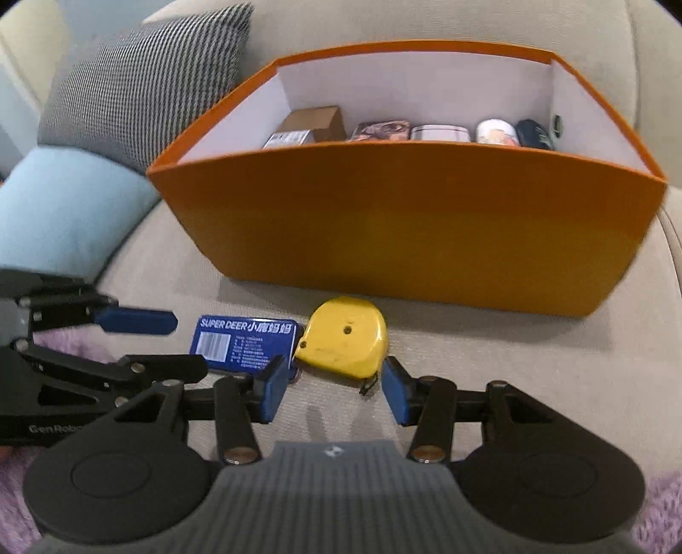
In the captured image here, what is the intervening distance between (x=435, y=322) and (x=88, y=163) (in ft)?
1.61

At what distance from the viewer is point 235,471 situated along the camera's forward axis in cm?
5.0

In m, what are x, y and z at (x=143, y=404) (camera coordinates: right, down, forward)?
(-0.053, 0.032, 0.071)

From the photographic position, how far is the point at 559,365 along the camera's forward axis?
0.520 feet

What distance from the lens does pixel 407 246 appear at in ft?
0.55

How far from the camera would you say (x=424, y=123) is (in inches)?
12.11

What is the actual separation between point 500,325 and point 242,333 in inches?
6.85

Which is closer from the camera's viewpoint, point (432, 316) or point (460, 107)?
point (432, 316)

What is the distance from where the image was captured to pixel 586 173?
0.09 meters

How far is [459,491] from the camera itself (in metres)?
0.04

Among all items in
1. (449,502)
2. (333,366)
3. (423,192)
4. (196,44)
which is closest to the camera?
(449,502)

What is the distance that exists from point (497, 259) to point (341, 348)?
0.335 feet

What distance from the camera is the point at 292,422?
0.607 ft

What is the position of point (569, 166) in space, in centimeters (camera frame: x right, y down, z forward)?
(9.2, -4.8, 9.5)

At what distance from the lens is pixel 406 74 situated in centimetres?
26.2

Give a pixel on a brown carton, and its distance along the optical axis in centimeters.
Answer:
(317, 123), 29.7 centimeters

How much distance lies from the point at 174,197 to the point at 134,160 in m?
0.28

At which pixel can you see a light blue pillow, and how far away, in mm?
[72,208], 302 mm

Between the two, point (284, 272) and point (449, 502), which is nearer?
point (449, 502)
